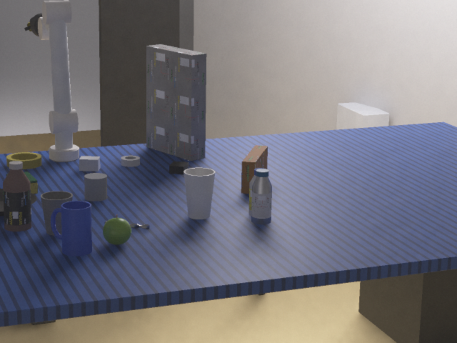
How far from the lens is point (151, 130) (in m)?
3.299

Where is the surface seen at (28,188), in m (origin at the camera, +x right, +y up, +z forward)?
(-0.466, -0.039, 2.530)

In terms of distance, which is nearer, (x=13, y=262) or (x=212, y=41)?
(x=13, y=262)

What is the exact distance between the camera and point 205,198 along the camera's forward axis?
2635 mm

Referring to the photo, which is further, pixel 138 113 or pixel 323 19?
pixel 323 19

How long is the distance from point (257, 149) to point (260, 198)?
0.388 meters

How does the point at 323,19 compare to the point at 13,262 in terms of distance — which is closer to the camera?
the point at 13,262

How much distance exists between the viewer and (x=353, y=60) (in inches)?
238.34

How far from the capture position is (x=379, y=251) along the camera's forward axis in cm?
244.7

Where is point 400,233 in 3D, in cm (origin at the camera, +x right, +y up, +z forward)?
(40.8, -14.6, 257.6)

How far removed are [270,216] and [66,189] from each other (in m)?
0.590

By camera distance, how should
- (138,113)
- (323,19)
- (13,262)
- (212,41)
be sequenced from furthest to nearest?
(212,41), (323,19), (138,113), (13,262)

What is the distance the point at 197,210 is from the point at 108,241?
284 mm

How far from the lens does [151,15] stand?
4596 mm

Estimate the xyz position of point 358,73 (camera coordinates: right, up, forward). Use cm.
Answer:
(72.2, 54.4, 603.0)

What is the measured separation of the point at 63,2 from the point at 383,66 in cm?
305.1

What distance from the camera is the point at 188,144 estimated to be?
3.176 meters

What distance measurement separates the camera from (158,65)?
3.220 metres

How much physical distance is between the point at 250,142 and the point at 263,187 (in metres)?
0.824

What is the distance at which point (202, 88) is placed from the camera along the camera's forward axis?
3149 millimetres

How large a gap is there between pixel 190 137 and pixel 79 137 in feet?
14.026

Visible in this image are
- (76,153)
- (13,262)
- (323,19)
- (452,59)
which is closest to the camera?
(13,262)

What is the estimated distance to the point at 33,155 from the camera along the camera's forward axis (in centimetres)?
313.3
